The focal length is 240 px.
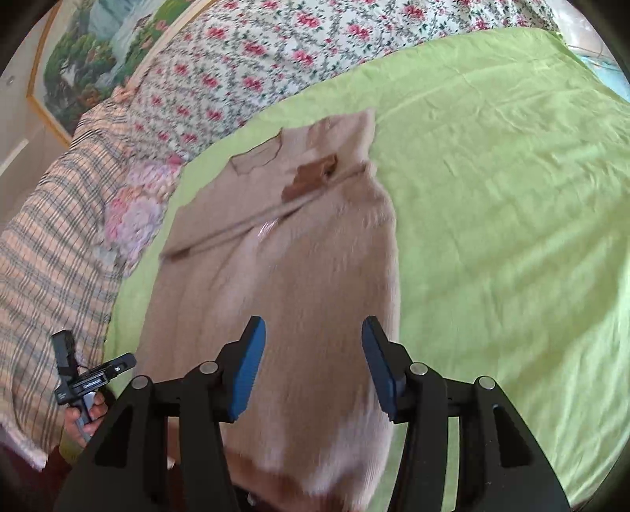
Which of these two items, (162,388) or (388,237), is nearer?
(162,388)

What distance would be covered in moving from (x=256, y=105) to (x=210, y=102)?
0.130 metres

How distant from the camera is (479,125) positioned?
20.0 cm

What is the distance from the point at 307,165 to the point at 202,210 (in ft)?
0.884

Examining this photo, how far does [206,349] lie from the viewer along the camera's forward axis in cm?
24.8

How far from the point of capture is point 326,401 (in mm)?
134

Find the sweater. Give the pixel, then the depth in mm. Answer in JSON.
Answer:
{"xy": [299, 284], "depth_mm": 226}

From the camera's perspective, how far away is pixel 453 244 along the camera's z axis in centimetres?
15.4

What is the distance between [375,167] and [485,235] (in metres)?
0.143

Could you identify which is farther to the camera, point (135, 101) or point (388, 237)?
point (135, 101)

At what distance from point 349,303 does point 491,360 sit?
10.6 centimetres

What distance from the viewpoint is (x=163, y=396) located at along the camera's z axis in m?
0.063

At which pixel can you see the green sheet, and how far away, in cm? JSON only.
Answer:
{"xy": [492, 205], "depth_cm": 14.7}

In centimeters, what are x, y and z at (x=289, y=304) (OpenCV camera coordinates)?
(-2.1, 4.1, 21.8)

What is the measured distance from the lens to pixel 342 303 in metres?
0.176

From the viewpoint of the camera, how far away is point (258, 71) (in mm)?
450

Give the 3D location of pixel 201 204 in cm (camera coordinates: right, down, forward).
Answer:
(-25.0, -12.4, 49.6)

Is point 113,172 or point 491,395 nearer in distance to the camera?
point 491,395

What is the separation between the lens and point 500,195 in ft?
0.480
